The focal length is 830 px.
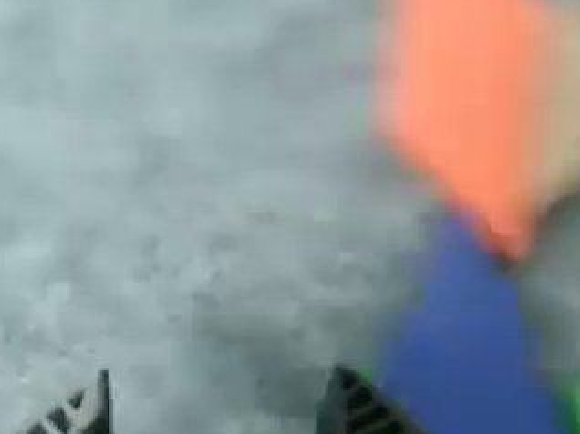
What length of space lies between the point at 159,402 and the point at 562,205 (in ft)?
0.28

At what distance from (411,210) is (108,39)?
2.68 inches

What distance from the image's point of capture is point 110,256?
6.23 inches

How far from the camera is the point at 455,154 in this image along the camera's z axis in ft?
0.52

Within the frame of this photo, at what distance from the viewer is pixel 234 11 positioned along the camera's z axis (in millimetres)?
167

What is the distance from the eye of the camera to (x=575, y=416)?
14.6 cm

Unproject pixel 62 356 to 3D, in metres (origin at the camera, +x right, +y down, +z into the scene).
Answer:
(-0.044, 0.027, 0.155)

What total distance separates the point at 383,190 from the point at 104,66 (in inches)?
2.35

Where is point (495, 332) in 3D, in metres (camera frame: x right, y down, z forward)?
(0.036, 0.020, 0.151)

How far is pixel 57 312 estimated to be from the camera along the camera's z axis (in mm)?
156

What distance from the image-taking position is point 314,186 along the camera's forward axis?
162 millimetres

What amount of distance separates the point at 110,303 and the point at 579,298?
87 millimetres

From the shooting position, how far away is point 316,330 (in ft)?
0.52

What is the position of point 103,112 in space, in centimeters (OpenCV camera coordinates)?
(-3.7, -2.1, 16.2)

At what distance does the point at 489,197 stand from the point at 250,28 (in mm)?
56

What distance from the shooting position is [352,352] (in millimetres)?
157

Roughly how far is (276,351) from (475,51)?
6.7cm

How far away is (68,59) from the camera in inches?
6.45
